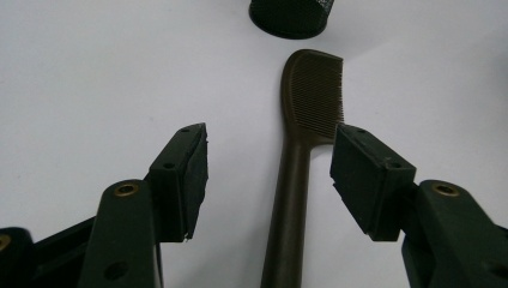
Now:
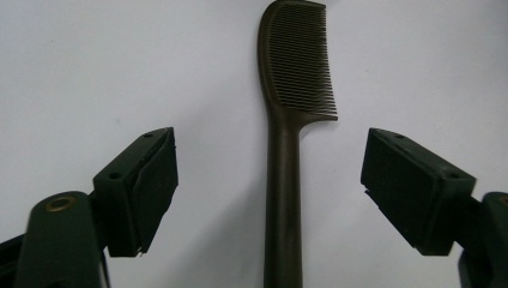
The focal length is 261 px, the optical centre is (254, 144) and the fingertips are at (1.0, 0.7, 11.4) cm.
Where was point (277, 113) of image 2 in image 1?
[293, 130]
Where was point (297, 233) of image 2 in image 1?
[300, 230]
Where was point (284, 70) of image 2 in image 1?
[303, 100]
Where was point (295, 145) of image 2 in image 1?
[306, 157]
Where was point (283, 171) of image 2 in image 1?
[293, 175]
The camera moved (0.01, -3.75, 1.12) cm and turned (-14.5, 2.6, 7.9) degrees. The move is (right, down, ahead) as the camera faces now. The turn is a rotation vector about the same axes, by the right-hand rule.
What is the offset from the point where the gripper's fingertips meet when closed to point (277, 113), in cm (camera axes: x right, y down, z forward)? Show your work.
In image 1: (293, 130)
Lens distortion: small
With the camera's turn undone = (293, 130) rotated by (14.5, -2.6, -7.9) degrees = (275, 57)
Shift in y = 57 - 113 = -56 px
Pixels from centre = 57 - 144 = -87 px
Depth = (focal length × move down - pixels from centre × move ahead) / shift = (261 × (-3.75) - (-87) × 1.12) / (-56) = (-978.75 - (-97.44)) / (-56) = -881.31 / (-56) = 15.7 cm
Right of the camera = (x - centre x) × depth / focal length = (277 - 254) × 15.7 / 261 = 1.4 cm
Down from the camera = (y - centre y) × depth / focal length = (113 - 144) × 15.7 / 261 = -1.9 cm
From the fingertips = (right, down, depth) - fingertips = (1.4, -1.9, 15.7) - (1.0, 0.7, 11.4) = (0.4, -2.6, 4.3) cm
Between the fingers? no
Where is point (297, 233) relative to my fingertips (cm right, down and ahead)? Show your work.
In image 1: (300, 230)
Lens distortion: small
With the camera's turn undone = (300, 230) rotated by (14.5, -2.6, -7.9) degrees = (292, 155)
Shift in y = 155 - 233 = -78 px
Pixels from centre = 155 - 144 = 11 px
Depth = (focal length × move down - pixels from centre × move ahead) / shift = (261 × (-3.75) - 11 × 1.12) / (-78) = (-978.75 - 12.32) / (-78) = -991.07 / (-78) = 12.7 cm
Right of the camera = (x - centre x) × depth / focal length = (297 - 254) × 12.7 / 261 = 2.1 cm
Down from the camera = (y - centre y) × depth / focal length = (233 - 144) × 12.7 / 261 = 4.3 cm
From the fingertips = (right, down, depth) - fingertips = (2.1, 4.3, 12.7) - (1.0, 0.7, 11.4) = (1.1, 3.6, 1.3) cm
Between the fingers? no
